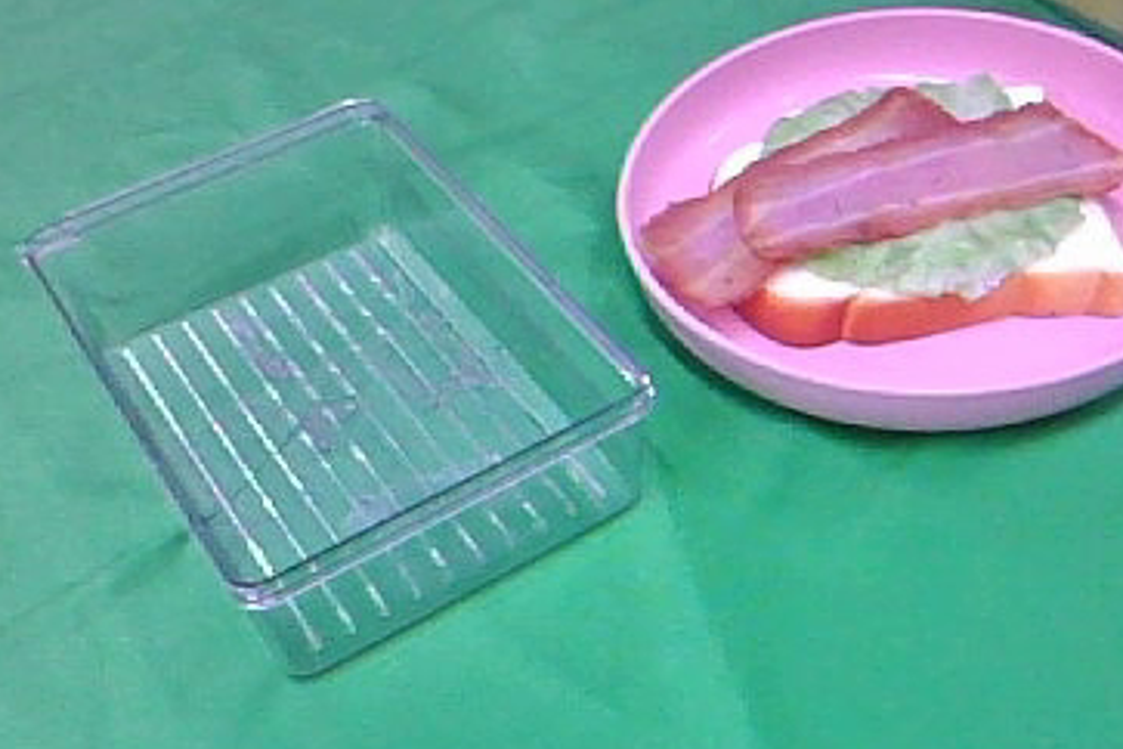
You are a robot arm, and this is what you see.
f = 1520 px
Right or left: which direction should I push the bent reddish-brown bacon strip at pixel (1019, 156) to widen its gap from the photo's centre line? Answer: right
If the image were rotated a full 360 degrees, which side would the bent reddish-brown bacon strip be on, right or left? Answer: right
